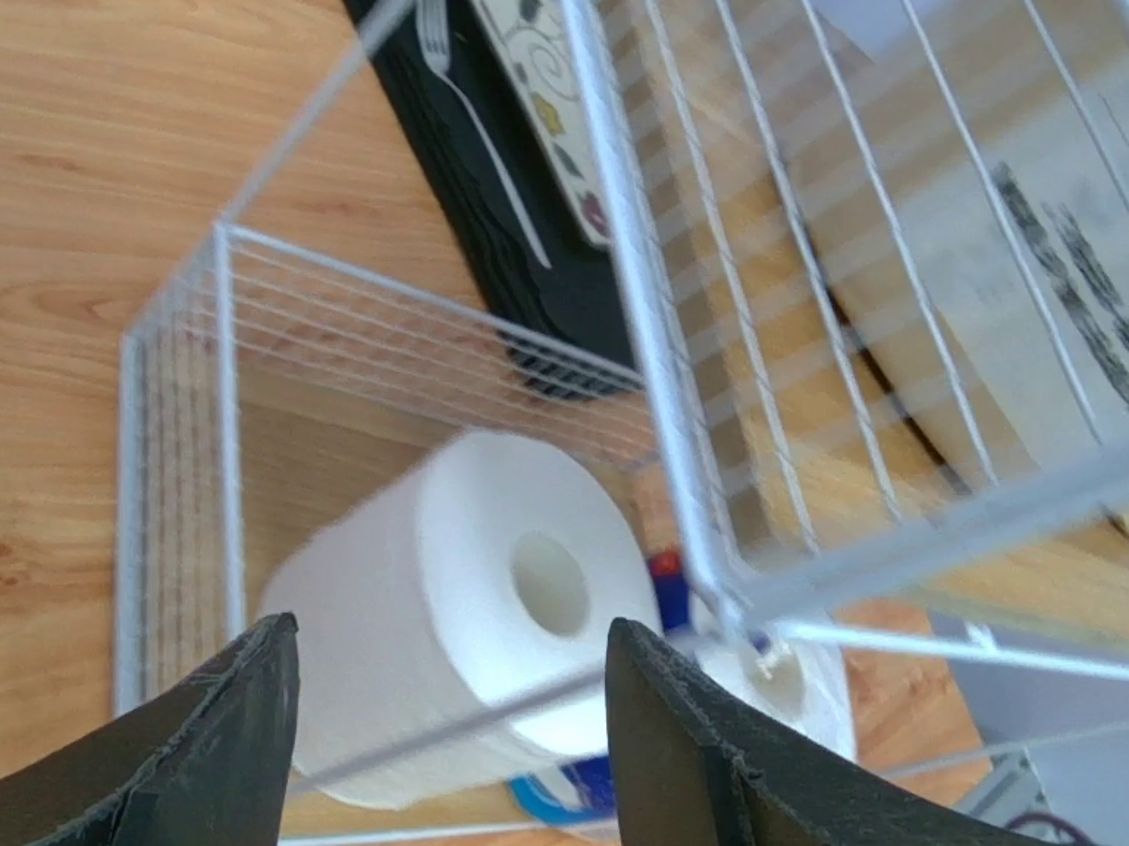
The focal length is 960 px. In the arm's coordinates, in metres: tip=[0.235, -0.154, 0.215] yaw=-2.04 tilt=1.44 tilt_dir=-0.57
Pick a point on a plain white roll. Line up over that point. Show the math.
Plain white roll: pixel (451, 599)
Spot straight below the gripper: (33, 845)
Error right in the picture ≈ 0.063 m
Error up in the picture ≈ 0.057 m
Picture right, in the arm's axes = (cos(yaw), sin(yaw)) = (cos(-2.04), sin(-2.04)) = (-0.452, -0.892)
Picture up, in the arm's axes = (-sin(yaw), cos(yaw)) = (0.892, -0.452)
Move = error right × picture right + error up × picture up = 0.063 × (-0.452, -0.892) + 0.057 × (0.892, -0.452) = (0.022, -0.082) m
New position = tip + move = (0.235, -0.154) + (0.022, -0.082) = (0.257, -0.236) m
Length of the move = √(0.022² + (-0.082)²) = 0.085 m
Lined up before the move (within 0.02 m)? 0.085 ≥ 0.02, so no
